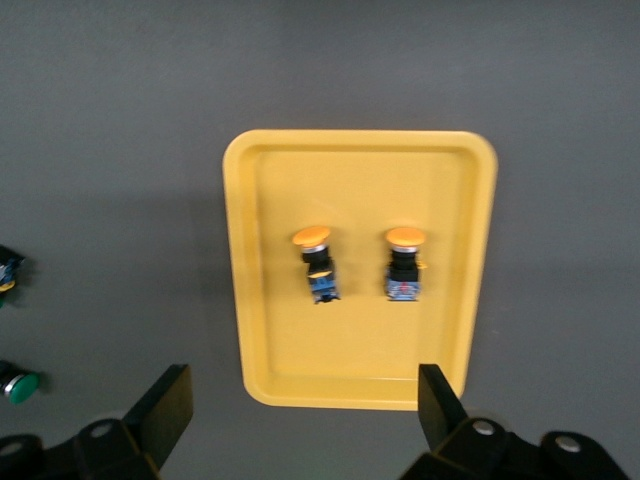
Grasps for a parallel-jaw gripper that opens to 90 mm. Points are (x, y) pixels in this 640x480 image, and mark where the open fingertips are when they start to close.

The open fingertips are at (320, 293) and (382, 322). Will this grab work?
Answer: No

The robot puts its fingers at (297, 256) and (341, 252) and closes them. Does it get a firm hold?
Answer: Yes

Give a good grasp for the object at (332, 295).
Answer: [[298, 264], [343, 258]]

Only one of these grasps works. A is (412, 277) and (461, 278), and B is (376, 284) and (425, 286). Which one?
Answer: B

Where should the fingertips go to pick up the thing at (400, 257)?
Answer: [[377, 261], [426, 260]]

